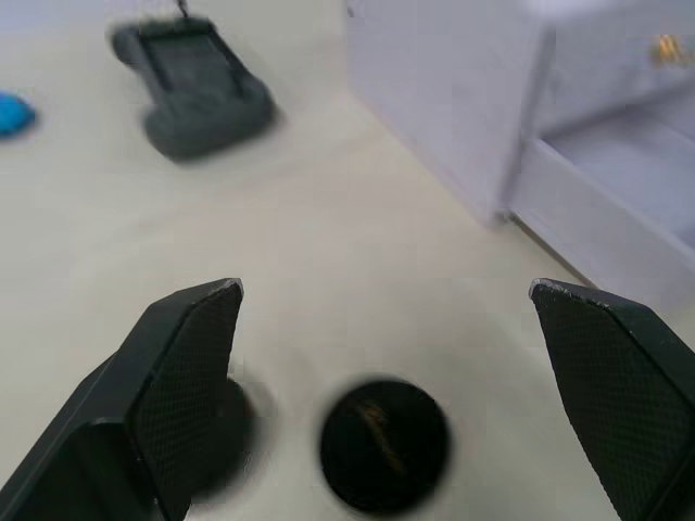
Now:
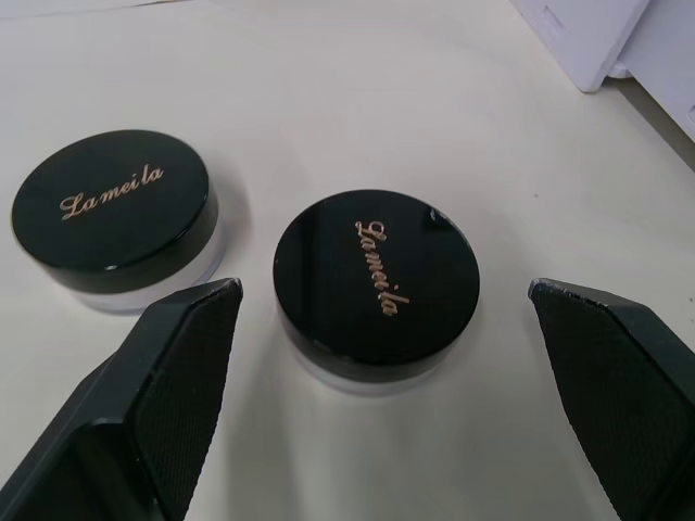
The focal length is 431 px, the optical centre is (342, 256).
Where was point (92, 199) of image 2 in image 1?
hidden
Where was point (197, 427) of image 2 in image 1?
on the gripper
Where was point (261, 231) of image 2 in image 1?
[283, 426]
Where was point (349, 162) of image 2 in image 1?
[331, 343]
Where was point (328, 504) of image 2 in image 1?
out of view
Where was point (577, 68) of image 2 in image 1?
[477, 215]
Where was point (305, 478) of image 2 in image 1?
out of view
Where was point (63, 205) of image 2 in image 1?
hidden
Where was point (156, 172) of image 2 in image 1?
hidden
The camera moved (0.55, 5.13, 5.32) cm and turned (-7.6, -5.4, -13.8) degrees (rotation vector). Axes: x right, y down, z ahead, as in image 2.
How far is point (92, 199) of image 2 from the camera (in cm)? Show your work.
Same point in image 1: hidden, so can't triangulate
Depth ≈ 11.4 cm
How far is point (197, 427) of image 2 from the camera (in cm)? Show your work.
Same point in image 1: it moves with the camera, so can't triangulate
Depth ≈ 7.2 cm
